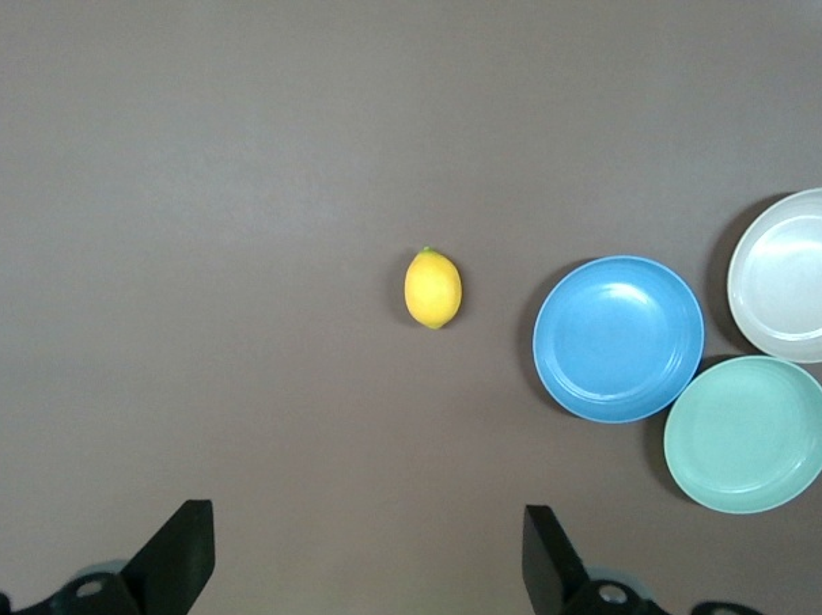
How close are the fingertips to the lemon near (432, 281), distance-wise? 43.1 centimetres
